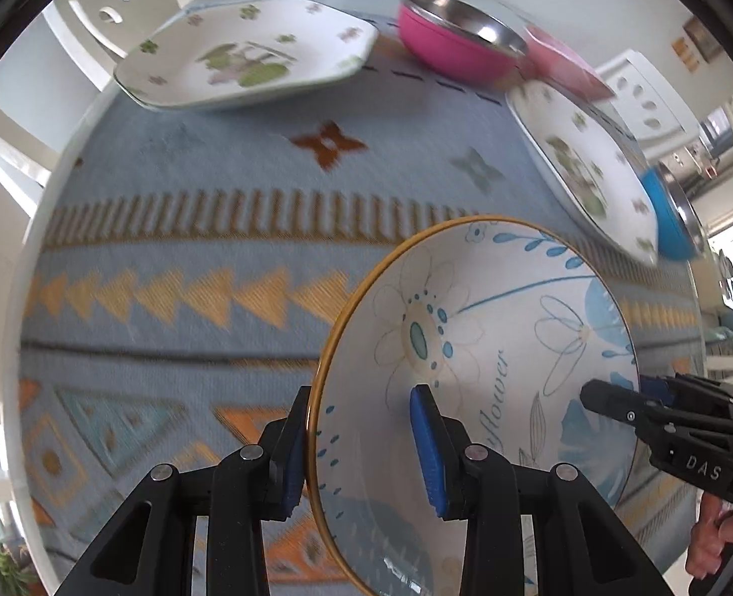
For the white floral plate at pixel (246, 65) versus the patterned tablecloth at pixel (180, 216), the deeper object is the white floral plate.
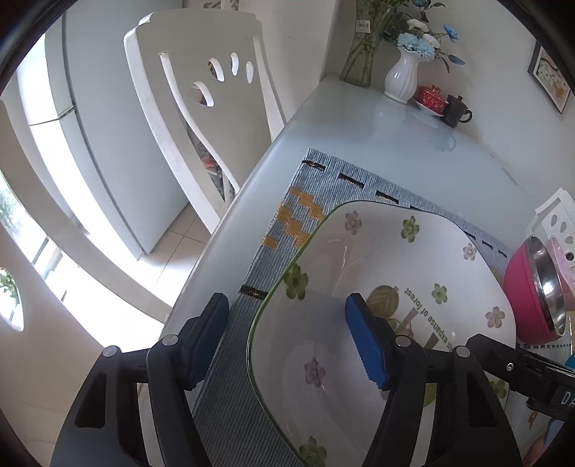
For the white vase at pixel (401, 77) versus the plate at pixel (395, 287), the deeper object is the white vase.
